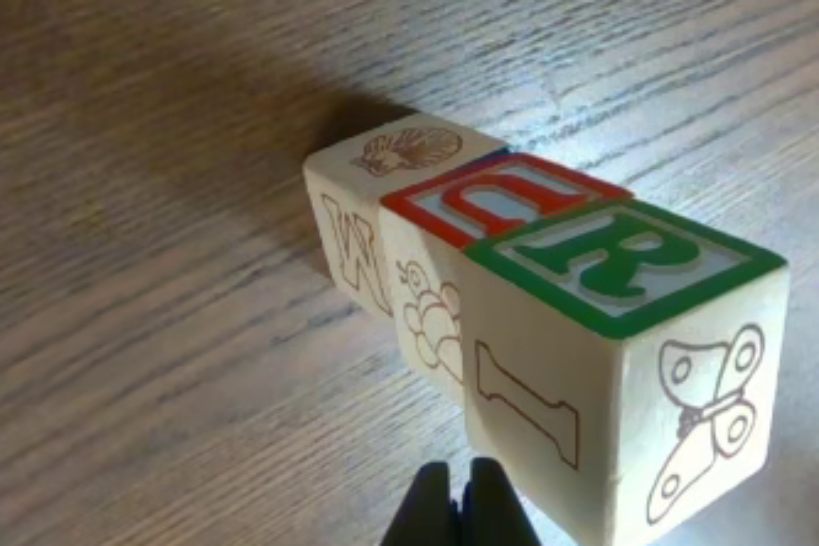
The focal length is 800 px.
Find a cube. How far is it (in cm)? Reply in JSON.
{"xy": [625, 303], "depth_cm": 9.1}
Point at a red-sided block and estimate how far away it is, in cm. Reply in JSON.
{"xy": [505, 190], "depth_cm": 12.4}
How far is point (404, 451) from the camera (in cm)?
19.3
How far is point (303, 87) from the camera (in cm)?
14.9
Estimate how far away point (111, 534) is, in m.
0.154
